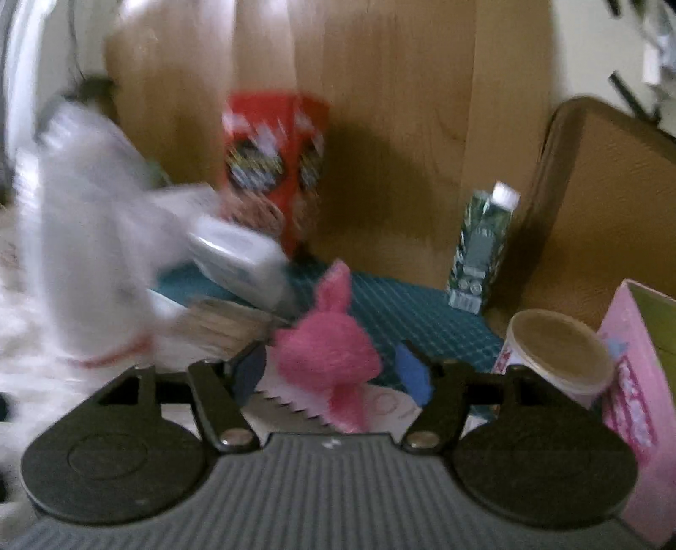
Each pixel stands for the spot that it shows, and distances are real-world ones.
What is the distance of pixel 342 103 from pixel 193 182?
11.02 inches

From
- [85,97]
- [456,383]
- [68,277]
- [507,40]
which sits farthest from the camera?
[85,97]

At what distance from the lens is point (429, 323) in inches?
10.43

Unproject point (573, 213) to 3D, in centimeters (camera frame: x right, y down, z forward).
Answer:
(26.5, -6.4, 26.3)

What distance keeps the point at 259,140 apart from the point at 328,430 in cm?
25.1

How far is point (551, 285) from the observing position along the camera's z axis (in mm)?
297

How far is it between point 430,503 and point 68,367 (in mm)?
216

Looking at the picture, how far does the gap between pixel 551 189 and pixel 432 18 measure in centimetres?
23.0

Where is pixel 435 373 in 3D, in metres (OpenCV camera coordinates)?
(0.032, 0.031, 0.089)

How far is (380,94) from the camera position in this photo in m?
0.315

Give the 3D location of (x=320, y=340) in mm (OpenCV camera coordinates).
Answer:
(-5, 36, 165)

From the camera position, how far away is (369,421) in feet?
0.534

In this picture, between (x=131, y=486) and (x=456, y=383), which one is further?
(x=456, y=383)

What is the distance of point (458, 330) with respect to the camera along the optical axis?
0.840ft

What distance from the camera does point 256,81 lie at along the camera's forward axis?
0.364m

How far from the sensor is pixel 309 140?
32.3 cm

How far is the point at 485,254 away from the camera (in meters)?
0.277

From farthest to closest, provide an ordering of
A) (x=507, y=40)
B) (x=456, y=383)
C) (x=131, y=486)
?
(x=507, y=40)
(x=456, y=383)
(x=131, y=486)

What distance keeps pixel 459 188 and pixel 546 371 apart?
0.245 m

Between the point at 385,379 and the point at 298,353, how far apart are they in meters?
0.068

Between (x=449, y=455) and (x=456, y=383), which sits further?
(x=456, y=383)

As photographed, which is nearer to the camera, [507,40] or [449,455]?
[449,455]

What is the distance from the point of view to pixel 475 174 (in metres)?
0.312
